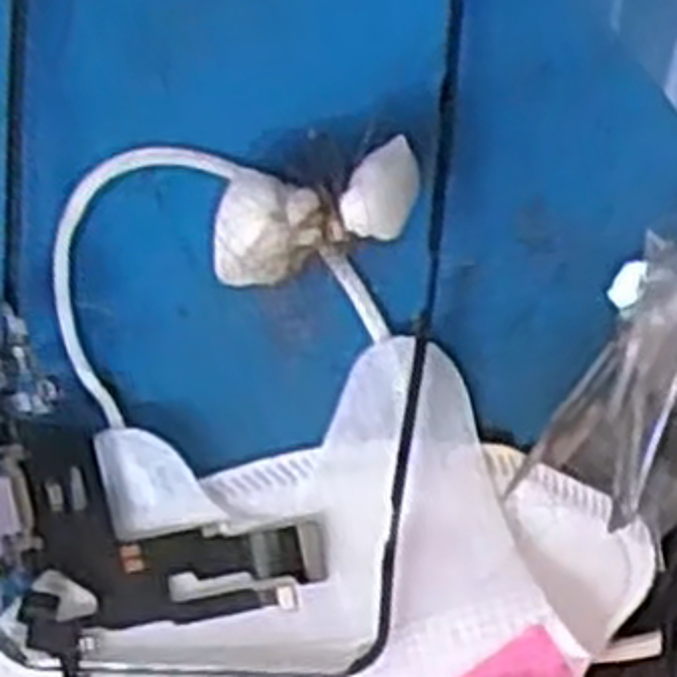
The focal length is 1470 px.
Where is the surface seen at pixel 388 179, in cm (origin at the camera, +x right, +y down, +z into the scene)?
(0.8, -2.6, 24.6)

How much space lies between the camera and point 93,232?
10.50 inches

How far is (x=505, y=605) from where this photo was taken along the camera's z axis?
0.894ft

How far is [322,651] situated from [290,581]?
14 mm

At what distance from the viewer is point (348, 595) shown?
272 mm

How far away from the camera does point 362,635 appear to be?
0.886 ft

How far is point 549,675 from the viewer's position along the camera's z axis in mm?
280

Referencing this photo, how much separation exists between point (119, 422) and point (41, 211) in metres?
0.038

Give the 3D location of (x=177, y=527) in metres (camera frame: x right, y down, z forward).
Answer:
(-0.029, 0.034, 0.271)

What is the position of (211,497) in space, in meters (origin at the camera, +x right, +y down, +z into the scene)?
(-0.023, 0.029, 0.271)

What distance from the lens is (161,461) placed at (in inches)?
10.59

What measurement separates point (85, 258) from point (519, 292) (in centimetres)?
7.8

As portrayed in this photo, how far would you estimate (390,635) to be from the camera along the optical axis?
27.1cm

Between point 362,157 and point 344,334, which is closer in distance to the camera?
point 362,157

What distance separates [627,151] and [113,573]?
121 millimetres

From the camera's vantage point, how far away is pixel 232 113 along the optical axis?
26.3cm

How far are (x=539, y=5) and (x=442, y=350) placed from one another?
0.206ft

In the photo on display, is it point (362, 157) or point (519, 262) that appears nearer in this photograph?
point (362, 157)

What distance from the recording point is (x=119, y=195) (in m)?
0.267

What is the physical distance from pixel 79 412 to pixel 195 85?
6.0 cm
